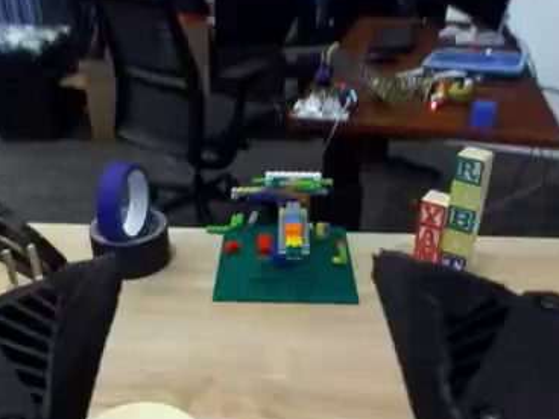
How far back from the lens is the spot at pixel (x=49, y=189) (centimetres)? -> I'd estimate 275.2 cm.
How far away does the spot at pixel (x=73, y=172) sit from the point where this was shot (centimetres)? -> Estimated at 291.8 cm.
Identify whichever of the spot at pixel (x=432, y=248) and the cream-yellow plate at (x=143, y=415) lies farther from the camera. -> I'd go with the spot at pixel (x=432, y=248).
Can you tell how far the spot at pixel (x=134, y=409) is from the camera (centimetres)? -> It's 46.2 cm away.
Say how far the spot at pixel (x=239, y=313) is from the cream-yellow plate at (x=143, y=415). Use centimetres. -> Somewhere around 16.0 cm.
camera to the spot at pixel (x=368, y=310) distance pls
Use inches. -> Roughly 23.5 in from the viewpoint.
